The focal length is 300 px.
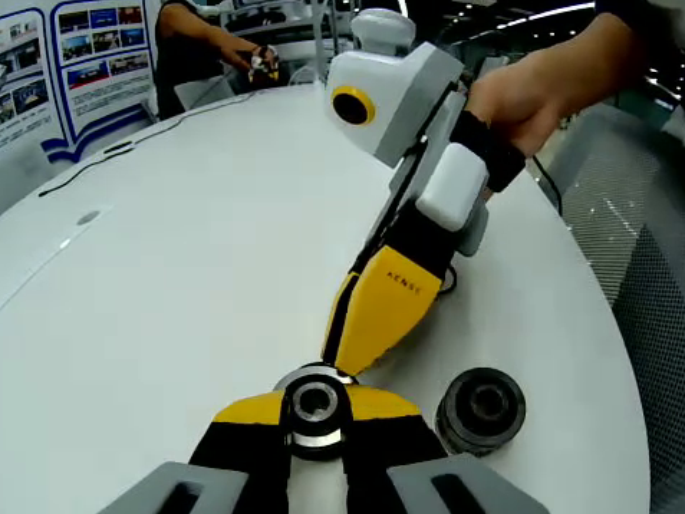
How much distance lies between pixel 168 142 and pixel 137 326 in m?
0.635

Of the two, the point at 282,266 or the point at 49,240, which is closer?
the point at 282,266

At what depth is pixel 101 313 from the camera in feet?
0.599

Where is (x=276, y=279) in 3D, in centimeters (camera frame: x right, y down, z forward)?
(-4.7, 1.6, 21.5)

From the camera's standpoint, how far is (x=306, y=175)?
1.197ft

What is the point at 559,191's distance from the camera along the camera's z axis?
1.054ft

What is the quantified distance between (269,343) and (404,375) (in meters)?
0.079

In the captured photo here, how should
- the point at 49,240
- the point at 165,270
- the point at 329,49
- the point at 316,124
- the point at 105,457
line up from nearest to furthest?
the point at 105,457 < the point at 165,270 < the point at 49,240 < the point at 316,124 < the point at 329,49

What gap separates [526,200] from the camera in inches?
11.98

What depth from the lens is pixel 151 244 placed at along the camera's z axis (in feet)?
0.846

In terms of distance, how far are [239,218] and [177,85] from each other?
4.225 ft

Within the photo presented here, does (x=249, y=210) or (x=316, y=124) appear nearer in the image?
(x=249, y=210)

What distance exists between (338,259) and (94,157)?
917mm

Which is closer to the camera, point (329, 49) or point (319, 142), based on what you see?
point (319, 142)

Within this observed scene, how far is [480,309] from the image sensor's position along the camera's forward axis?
184mm

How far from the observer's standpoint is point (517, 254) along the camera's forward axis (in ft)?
0.745

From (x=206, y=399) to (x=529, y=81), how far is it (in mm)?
259

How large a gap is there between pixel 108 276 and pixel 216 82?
1.460 metres

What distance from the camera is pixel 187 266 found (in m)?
0.229

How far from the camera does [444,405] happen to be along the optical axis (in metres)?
0.117

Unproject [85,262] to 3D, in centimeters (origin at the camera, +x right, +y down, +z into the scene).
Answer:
(-27.1, 0.7, 24.0)

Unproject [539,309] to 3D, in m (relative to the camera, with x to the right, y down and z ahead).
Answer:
(0.138, 0.036, 0.179)

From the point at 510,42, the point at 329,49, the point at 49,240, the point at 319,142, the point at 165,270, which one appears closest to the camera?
the point at 165,270
